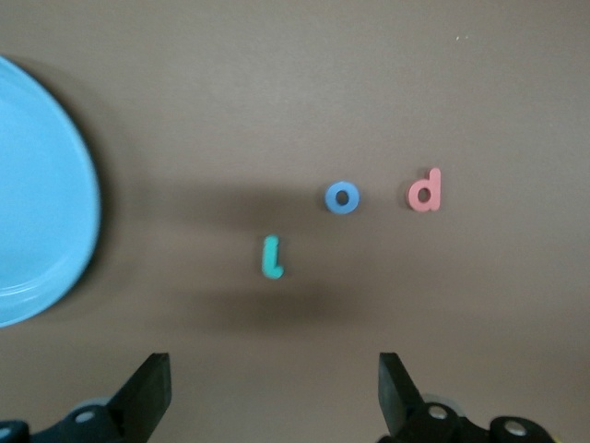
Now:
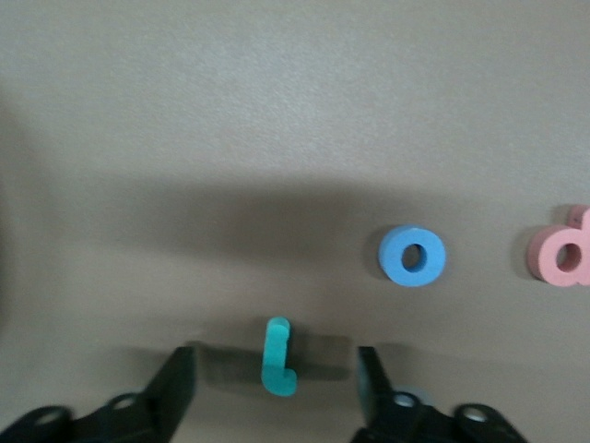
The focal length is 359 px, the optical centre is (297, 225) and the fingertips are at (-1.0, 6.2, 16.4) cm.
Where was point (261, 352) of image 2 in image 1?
[262, 256]
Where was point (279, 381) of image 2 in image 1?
[273, 270]
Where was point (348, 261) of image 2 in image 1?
[308, 203]
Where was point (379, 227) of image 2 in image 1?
[323, 182]
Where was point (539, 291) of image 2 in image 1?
[410, 214]
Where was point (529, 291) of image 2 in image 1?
[405, 214]
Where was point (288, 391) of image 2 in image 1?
[278, 275]
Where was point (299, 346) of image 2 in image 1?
[283, 251]
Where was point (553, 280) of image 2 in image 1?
[417, 208]
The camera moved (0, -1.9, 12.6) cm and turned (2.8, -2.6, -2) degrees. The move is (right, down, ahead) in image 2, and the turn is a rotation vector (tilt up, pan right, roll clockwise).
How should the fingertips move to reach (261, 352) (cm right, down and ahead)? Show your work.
In image 1: (262, 256)
Lens distortion: small
With the camera's turn undone = (262, 256) rotated by (-2.8, 2.6, 2) degrees = (277, 273)
Disparity in y = 273 − 352 = -79 px
Pixels from centre = 273 − 225 = 48 px
Depth = (focal length × move down − pixels from centre × move ahead) / disparity = (359 × (-1.9) − 48 × 12.6) / (-79) = (-682.1 − 604.8) / (-79) = -1286.9 / (-79) = 16.3 cm
Right of the camera = (x − centre x) × depth / focal length = (261 − 297) × 16.3 / 359 = -1.6 cm
Down from the camera = (y − centre y) × depth / focal length = (352 − 225) × 16.3 / 359 = 5.8 cm
From the fingertips = (right, down, depth) − fingertips = (-1.6, 5.8, 16.3) − (-1.0, 6.2, 16.4) = (-0.6, -0.4, -0.1) cm
Between the fingers? yes
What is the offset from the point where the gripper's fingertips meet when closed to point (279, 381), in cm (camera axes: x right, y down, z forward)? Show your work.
In image 1: (273, 270)
Lens distortion: small
With the camera's turn undone = (273, 270) rotated by (-2.8, 2.6, 2) degrees = (287, 287)
Disparity in y = 287 − 381 = -94 px
Pixels from centre = 287 − 225 = 62 px
Depth = (focal length × move down − pixels from centre × move ahead) / disparity = (359 × (-1.9) − 62 × 12.6) / (-94) = (-682.1 − 781.2) / (-94) = -1463.3 / (-94) = 15.6 cm
Right of the camera = (x − centre x) × depth / focal length = (279 − 297) × 15.6 / 359 = -0.8 cm
Down from the camera = (y − centre y) × depth / focal length = (381 − 225) × 15.6 / 359 = 6.8 cm
From the fingertips = (right, down, depth) − fingertips = (-0.8, 6.8, 15.6) − (-1.0, 6.2, 16.4) = (0.2, 0.6, -0.8) cm
Between the fingers? yes
